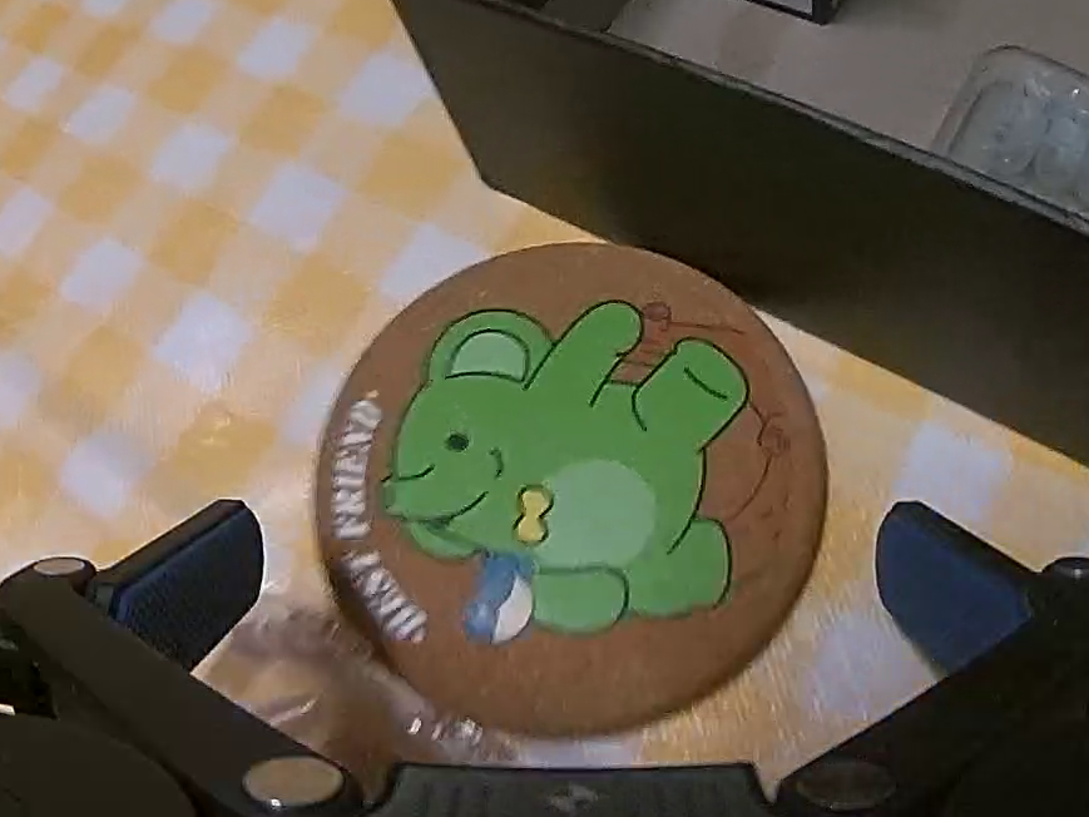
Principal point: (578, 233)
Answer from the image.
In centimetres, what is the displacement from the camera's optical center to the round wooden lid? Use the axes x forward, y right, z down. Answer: (16.1, 0.1, 3.4)
